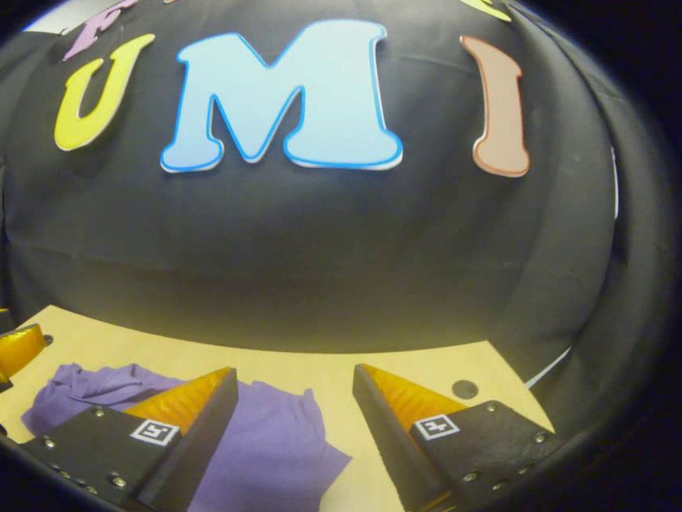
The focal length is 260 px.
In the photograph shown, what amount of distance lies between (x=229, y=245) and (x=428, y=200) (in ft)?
0.974

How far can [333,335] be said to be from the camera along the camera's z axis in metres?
0.426

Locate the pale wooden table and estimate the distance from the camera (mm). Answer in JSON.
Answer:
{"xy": [307, 371], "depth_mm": 392}

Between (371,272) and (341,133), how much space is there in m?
0.226

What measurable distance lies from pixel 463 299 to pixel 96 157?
2.443 feet

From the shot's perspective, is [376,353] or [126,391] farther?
[376,353]

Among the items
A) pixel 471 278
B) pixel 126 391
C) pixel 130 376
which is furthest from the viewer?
pixel 471 278

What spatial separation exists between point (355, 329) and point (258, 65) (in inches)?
19.74

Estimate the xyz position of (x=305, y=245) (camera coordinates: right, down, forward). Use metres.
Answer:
(-0.050, -0.016, 0.357)

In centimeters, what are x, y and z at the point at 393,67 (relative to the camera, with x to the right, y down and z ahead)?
(9.2, -29.6, 26.6)

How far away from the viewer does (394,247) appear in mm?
373

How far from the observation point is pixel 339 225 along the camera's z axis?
0.351 metres

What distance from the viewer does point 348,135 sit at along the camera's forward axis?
11.72 inches

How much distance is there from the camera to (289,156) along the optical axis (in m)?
0.308

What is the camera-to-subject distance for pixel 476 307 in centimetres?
44.6

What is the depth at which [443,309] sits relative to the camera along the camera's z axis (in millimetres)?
434

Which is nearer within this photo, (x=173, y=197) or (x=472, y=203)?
(x=173, y=197)

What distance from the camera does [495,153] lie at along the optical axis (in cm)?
33.2
